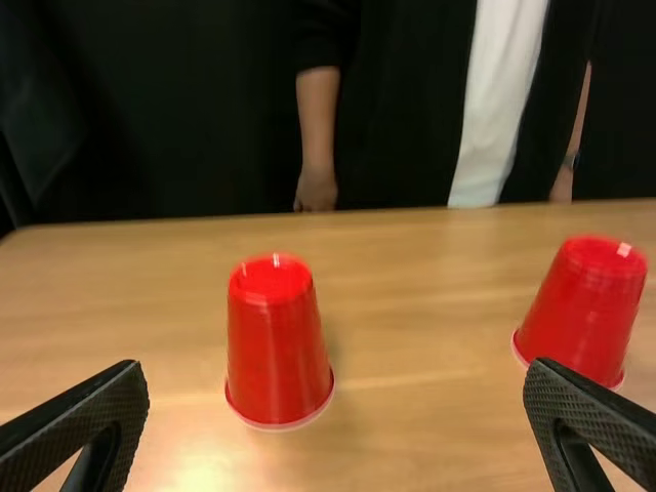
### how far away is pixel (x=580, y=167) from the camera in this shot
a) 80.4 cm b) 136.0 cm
a

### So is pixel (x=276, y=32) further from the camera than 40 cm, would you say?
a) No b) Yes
b

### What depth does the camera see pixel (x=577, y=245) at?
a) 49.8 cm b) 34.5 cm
b

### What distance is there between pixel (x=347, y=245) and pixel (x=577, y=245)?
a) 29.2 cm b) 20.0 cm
a

